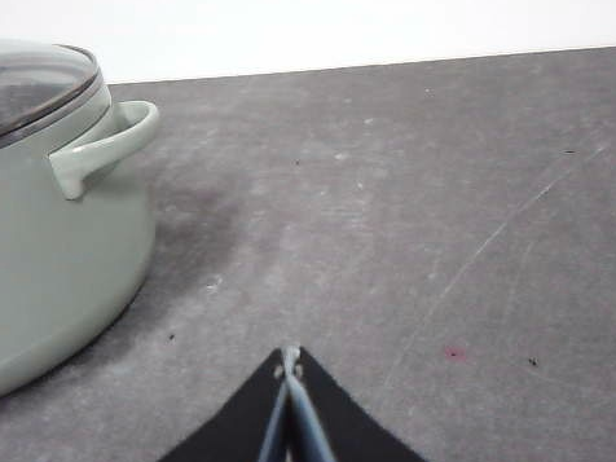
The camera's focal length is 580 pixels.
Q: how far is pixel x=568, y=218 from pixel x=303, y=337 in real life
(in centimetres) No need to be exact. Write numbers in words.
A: twenty centimetres
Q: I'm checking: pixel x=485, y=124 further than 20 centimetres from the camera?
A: yes
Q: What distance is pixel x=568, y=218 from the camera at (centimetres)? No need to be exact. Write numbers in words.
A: forty centimetres
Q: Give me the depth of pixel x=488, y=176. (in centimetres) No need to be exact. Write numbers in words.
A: forty-six centimetres
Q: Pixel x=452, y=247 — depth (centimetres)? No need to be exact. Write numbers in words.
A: thirty-eight centimetres
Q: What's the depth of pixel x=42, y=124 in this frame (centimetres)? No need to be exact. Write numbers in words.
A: twenty-seven centimetres
